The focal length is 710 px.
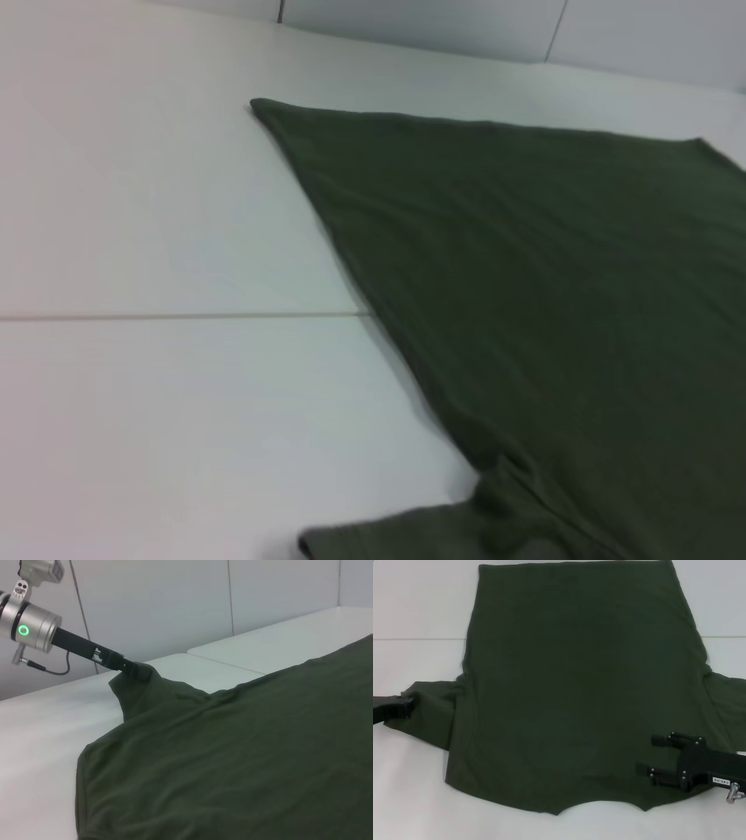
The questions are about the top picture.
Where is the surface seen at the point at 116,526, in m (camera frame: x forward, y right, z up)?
(0.241, -0.083, -0.082)

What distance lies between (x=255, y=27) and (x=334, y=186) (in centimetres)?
38.8

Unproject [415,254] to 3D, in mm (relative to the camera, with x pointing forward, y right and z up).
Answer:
(439, 32, 19)

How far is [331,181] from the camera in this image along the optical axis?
19.76 inches

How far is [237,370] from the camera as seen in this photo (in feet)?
1.050

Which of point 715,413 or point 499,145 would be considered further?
point 499,145

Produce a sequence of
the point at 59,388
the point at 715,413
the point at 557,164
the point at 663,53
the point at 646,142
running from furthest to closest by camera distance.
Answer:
the point at 663,53, the point at 646,142, the point at 557,164, the point at 715,413, the point at 59,388

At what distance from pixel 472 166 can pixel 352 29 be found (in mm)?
374

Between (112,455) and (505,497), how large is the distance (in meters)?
0.153

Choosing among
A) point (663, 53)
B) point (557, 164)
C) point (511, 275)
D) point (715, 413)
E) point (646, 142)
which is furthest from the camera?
point (663, 53)

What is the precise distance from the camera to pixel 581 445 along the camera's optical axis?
12.77 inches

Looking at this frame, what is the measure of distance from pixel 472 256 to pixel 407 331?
10.5 cm

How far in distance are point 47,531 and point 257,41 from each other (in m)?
0.623

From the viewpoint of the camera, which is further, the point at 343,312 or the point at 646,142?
the point at 646,142

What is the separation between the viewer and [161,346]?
12.68 inches

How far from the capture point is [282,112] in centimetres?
58.1

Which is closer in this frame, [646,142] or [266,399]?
[266,399]

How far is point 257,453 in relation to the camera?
281 millimetres

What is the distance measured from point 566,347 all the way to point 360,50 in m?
0.539

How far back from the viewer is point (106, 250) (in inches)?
14.73

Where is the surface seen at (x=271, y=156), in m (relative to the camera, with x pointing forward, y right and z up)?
(0.521, -0.069, 0.095)

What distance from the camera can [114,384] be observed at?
29.6cm

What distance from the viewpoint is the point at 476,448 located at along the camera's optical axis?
12.10 inches
